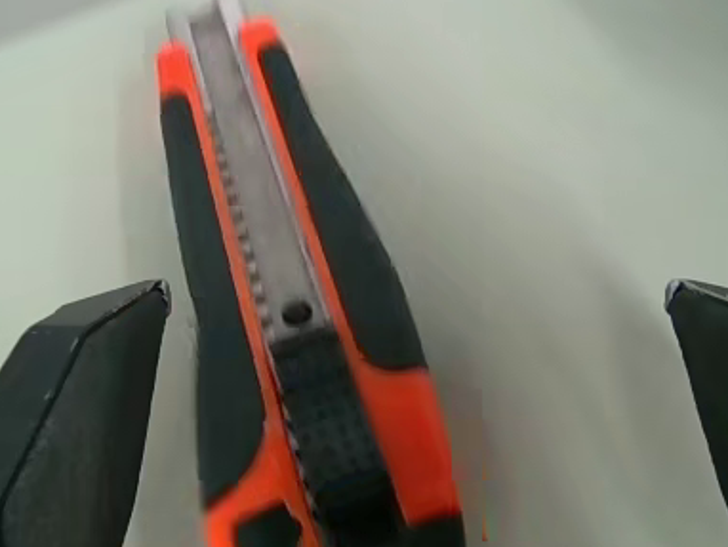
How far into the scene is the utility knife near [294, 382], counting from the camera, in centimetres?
11.4
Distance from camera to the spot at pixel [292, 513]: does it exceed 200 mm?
no
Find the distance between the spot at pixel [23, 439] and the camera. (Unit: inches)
2.5
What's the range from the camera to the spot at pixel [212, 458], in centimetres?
11.2
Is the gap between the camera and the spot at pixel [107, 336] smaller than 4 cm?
no
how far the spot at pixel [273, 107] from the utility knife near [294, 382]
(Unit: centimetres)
5.4
